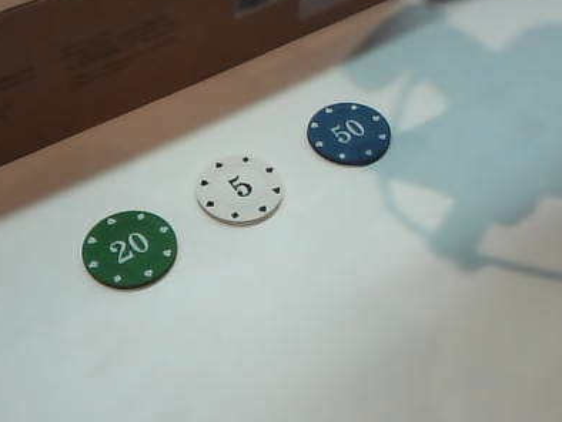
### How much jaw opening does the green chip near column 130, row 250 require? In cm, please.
4

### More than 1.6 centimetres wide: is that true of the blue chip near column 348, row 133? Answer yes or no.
Yes

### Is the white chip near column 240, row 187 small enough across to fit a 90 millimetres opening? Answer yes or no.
Yes

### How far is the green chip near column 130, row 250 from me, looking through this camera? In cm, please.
26

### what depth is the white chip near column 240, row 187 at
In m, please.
0.28

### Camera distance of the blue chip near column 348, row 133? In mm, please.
298

